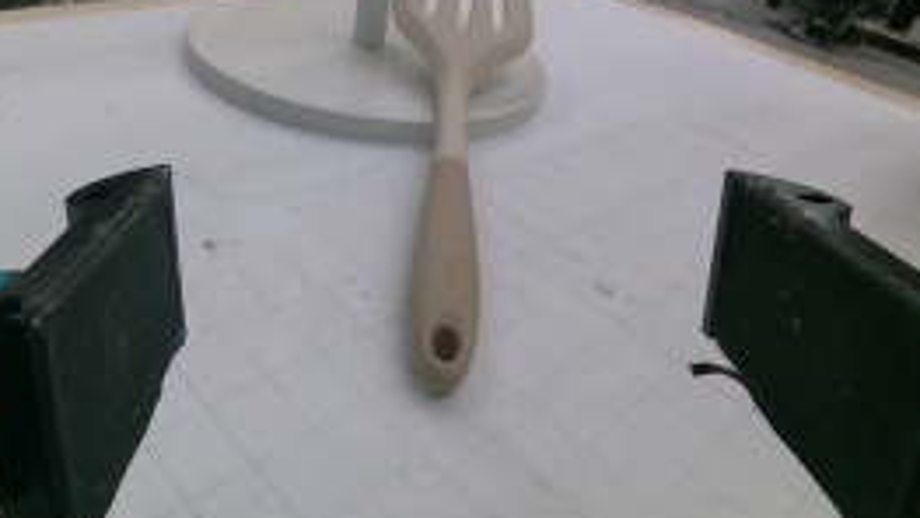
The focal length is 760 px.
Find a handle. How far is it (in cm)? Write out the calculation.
Location: (446, 274)
Edges: (414, 276), (477, 276)
Size in the image = 477 - 414 = 63 px
Actual size ≈ 2.1 cm
Depth = focal length × actual size / size in the image = 760 × 2.1 / 63 = 25.3 cm
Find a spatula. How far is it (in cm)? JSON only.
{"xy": [460, 5], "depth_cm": 41.2}
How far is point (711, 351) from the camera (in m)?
0.258
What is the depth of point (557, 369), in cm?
24.2
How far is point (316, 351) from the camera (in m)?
0.234
